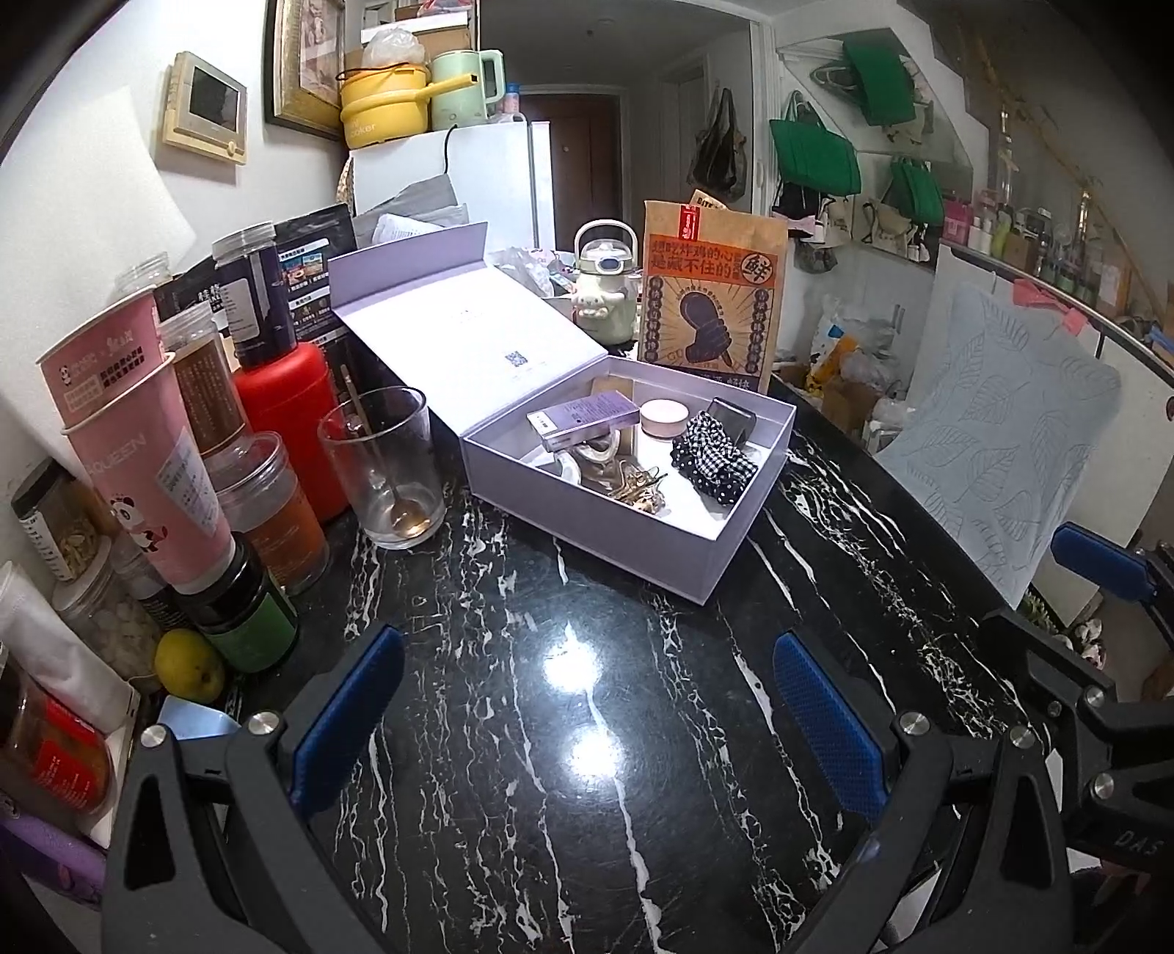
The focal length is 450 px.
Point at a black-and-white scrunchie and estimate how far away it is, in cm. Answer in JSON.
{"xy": [719, 472], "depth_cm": 34.2}
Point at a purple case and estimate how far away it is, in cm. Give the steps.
Location: (585, 419)
Endpoints: (538, 433), (633, 403)
Span in the image = sqrt((633 - 538)^2 + (433 - 403)^2) = 100 px
Physical span ≈ 8.9 cm
Depth = focal length * physical span / span in the image = 450 * 8.9 / 100 = 40.0 cm
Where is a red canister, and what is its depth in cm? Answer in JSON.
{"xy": [287, 395], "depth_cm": 29.2}
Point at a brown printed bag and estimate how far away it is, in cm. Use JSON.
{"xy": [711, 263], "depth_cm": 40.5}
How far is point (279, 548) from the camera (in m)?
0.275
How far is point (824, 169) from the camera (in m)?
1.346
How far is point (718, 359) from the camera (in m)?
0.463
